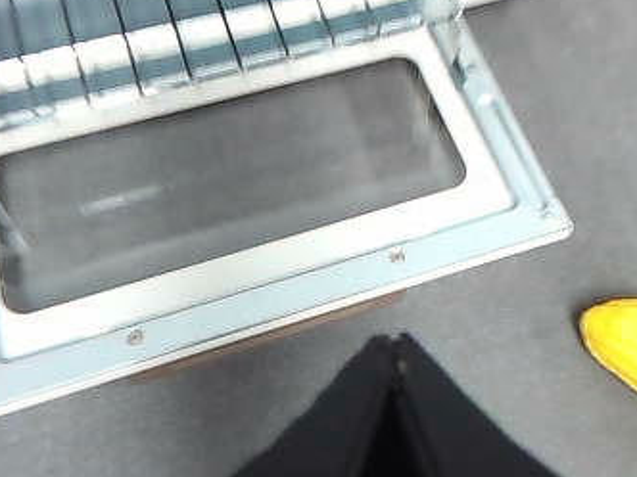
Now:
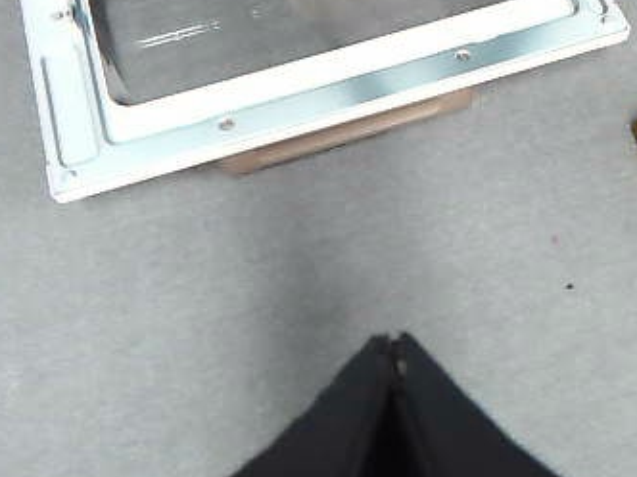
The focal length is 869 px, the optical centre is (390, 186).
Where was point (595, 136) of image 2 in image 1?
[534, 330]
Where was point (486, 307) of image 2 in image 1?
out of view
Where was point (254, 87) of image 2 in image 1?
[167, 291]
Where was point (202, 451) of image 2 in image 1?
out of view
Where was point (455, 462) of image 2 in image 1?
on the gripper
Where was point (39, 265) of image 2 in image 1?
out of view
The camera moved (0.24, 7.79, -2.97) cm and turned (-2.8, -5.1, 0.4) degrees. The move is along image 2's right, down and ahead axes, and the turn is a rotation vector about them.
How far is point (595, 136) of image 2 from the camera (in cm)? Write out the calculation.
Same point in image 1: (534, 330)
Lens distortion: small
With the camera's turn undone = (534, 330) rotated by (2.8, 5.1, -0.4) degrees = (614, 288)
Disparity in y = 288 - 136 = 152 px
Pixels from centre = 288 - 186 = 102 px
Depth = (focal length * move down - pixels from centre * move ahead) / disparity = (869 * 7.79 - 102 * (-2.97)) / 152 = (6769.51 - (-302.94)) / 152 = 7072.45 / 152 = 46.5 cm
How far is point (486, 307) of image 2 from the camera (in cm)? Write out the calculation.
Same point in image 1: out of view, so can't triangulate
Depth by eye: about 42.7 cm
